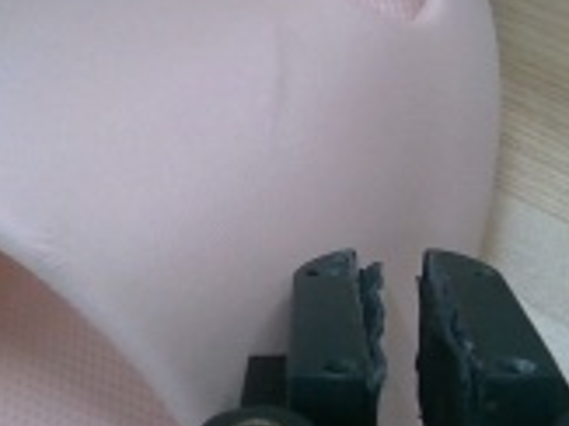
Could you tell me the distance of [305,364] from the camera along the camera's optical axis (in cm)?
7.8

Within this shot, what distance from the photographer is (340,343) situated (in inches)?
3.20

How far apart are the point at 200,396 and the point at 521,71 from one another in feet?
0.384

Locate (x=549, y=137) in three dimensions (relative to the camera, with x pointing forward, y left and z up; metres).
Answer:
(0.162, -0.057, 0.016)

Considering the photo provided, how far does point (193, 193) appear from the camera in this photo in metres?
0.108

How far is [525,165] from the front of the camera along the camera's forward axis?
0.528 ft

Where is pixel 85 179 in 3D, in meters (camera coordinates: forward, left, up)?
(0.110, 0.028, 0.004)

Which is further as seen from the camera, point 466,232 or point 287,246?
point 466,232

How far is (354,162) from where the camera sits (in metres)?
0.116

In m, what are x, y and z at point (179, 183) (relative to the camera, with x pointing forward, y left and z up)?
(0.115, 0.015, 0.004)

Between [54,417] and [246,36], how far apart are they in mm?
90

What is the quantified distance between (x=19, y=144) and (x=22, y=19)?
0.028 m

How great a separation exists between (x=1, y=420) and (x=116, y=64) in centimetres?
8.1

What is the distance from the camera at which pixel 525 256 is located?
5.97 inches

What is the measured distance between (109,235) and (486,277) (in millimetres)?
48

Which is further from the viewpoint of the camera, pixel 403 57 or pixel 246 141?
pixel 403 57

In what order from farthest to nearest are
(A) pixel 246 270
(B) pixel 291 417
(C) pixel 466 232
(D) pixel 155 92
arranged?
(C) pixel 466 232 → (D) pixel 155 92 → (A) pixel 246 270 → (B) pixel 291 417

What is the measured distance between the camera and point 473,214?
15.2 cm

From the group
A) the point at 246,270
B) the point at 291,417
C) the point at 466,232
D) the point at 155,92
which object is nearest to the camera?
the point at 291,417

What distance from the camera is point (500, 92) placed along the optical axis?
17.0 cm

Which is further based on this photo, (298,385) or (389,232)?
(389,232)

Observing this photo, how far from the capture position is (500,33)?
178mm

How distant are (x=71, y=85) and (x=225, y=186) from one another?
35mm
